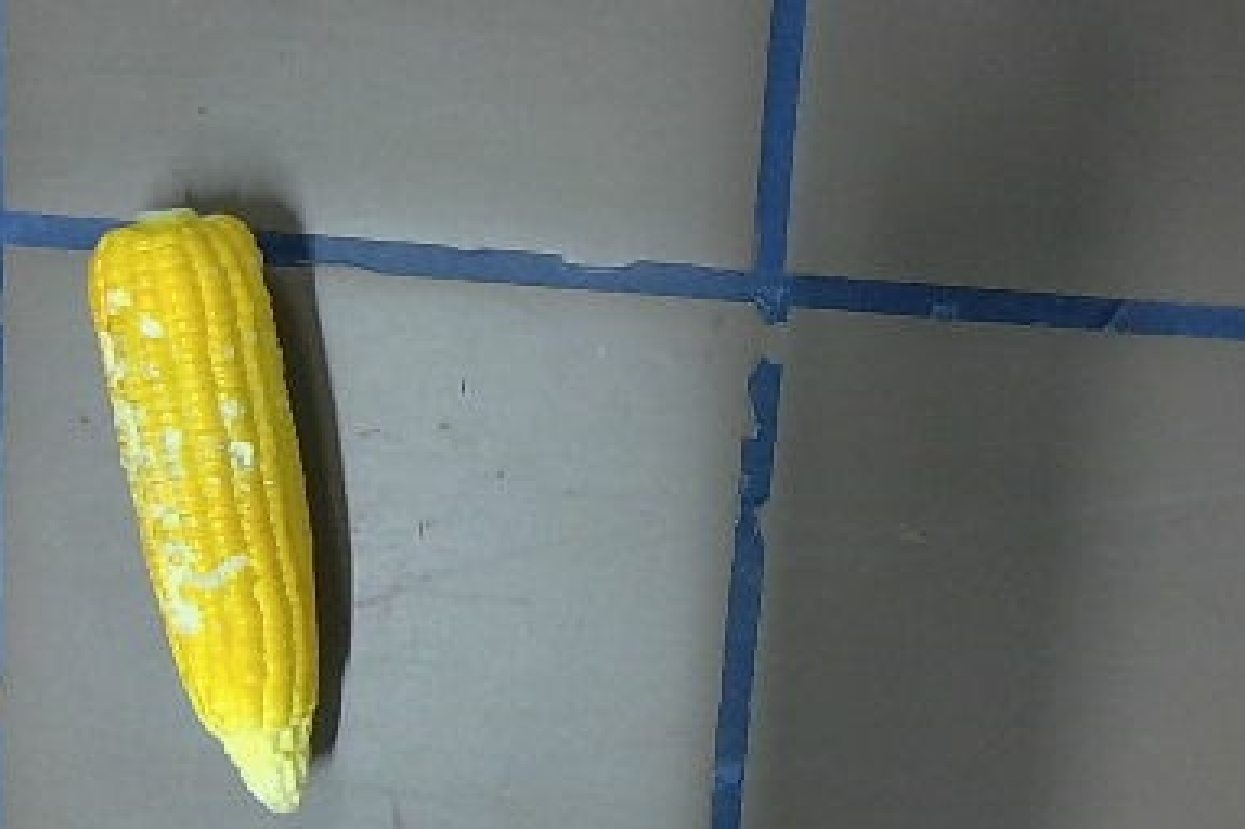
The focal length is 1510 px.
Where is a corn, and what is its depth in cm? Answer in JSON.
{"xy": [180, 307], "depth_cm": 40.8}
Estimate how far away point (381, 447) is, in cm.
46.1
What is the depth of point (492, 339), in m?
0.453
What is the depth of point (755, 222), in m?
0.444
